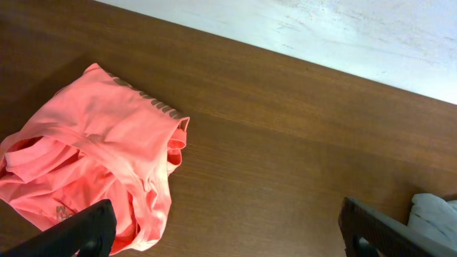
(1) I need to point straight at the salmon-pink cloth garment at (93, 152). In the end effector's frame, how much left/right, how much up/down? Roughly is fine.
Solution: Shift 17 cm to the left and 8 cm down.
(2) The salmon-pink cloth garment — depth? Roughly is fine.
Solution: Somewhere near 28 cm.
